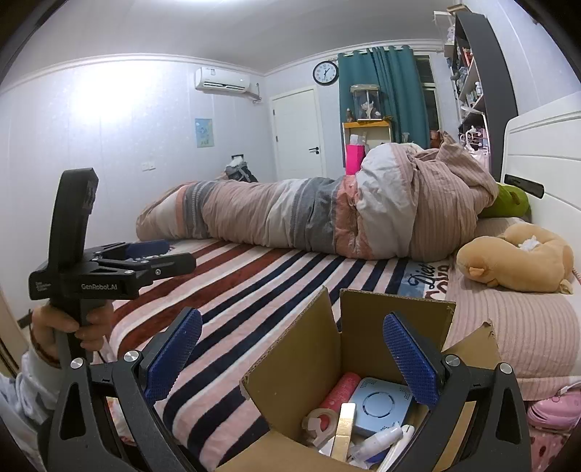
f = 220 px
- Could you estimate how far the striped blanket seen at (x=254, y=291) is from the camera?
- Roughly 58.0 centimeters
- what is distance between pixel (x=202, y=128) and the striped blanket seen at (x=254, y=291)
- Roughly 272.1 centimeters
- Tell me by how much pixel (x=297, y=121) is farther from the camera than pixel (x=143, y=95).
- Roughly 142.9 centimeters
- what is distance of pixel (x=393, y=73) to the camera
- Roughly 198.4 centimeters
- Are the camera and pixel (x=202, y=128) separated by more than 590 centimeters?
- Nope
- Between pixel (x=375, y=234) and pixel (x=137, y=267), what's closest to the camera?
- Pixel (x=137, y=267)
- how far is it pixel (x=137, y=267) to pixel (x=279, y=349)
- Roughly 13.4 centimeters
